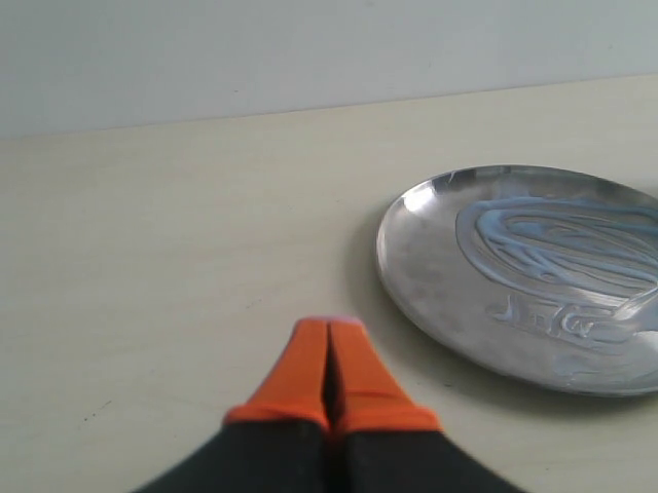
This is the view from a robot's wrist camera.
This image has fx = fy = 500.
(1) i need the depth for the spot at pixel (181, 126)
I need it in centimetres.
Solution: 62.8 cm
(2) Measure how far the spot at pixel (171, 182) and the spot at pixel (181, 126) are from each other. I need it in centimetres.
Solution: 13.6 cm
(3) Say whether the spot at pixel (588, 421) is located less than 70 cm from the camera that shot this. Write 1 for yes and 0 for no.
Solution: 1
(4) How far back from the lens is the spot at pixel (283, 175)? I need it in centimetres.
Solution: 52.1 cm
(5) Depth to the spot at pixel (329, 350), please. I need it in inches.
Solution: 3.9 in
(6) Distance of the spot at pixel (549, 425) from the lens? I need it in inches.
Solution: 11.2 in
